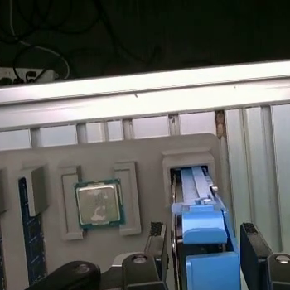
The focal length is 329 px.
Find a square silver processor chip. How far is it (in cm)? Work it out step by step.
Location: (97, 205)
Endpoints: (77, 206), (121, 201)
Size in the image = sqrt((121 - 77)^2 + (206 - 201)^2) = 44 px
Real size: about 3.5 cm
Depth = focal length * real size / size in the image = 329 * 3.5 / 44 = 26.2 cm
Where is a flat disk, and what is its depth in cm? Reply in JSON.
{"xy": [207, 274], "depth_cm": 12.1}
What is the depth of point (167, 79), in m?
0.281
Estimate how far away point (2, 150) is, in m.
0.278
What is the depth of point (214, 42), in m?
1.107
